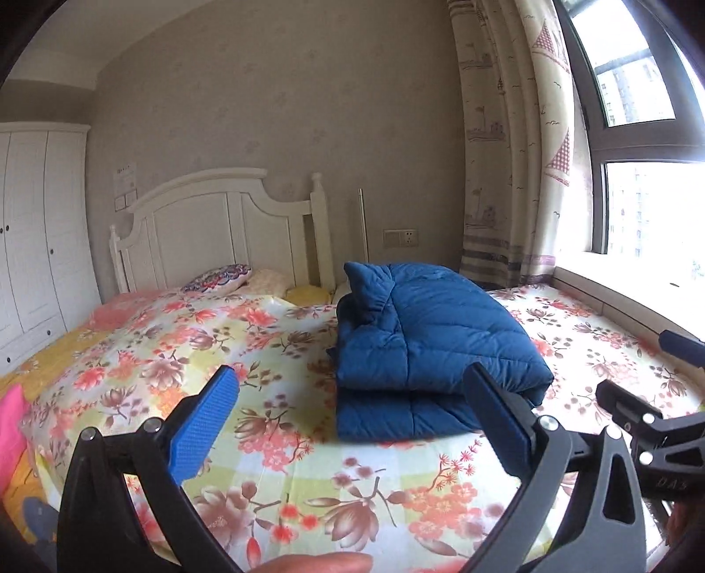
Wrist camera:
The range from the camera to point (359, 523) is 0.164 m.
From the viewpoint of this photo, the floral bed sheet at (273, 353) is 0.457 m away.
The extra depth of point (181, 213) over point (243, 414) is 0.931 m.
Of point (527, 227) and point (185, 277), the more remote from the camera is point (185, 277).
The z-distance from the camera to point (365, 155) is 1.181 m.
